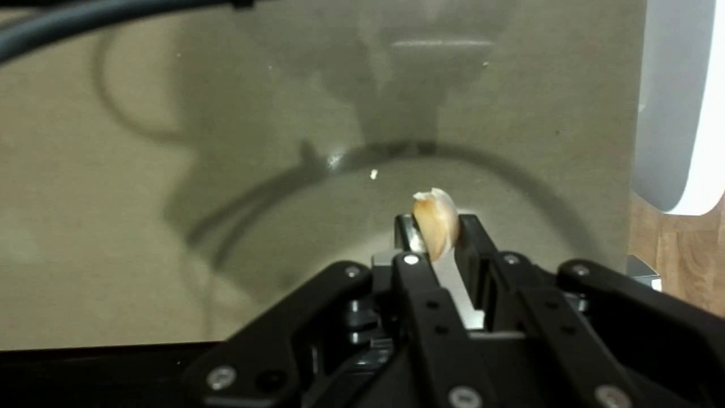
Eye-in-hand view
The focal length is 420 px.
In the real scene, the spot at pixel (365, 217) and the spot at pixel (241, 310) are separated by 9 cm, point to point.
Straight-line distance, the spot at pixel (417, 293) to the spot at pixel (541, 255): 14 cm.
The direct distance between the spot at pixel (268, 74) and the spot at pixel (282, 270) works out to 10 cm.
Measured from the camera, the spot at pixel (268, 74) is 20 cm away.
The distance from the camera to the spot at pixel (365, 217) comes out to 22 cm.
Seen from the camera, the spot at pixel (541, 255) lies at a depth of 22 cm.
